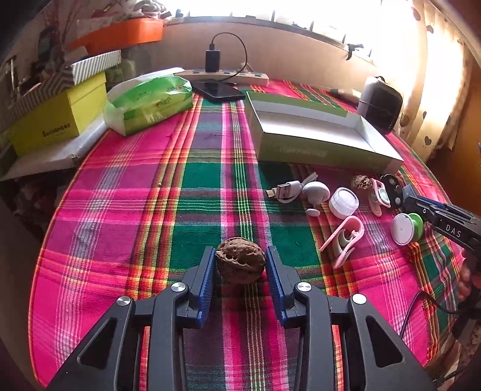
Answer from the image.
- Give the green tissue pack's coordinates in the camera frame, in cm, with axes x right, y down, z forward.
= (-13.4, -14.7, 21.4)
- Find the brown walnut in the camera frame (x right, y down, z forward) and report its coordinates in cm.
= (0.0, 3.5, 10.3)
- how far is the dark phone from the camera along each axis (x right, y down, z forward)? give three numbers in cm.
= (-4.2, -23.3, 32.7)
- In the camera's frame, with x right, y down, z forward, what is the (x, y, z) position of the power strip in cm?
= (-4.5, -33.5, 39.6)
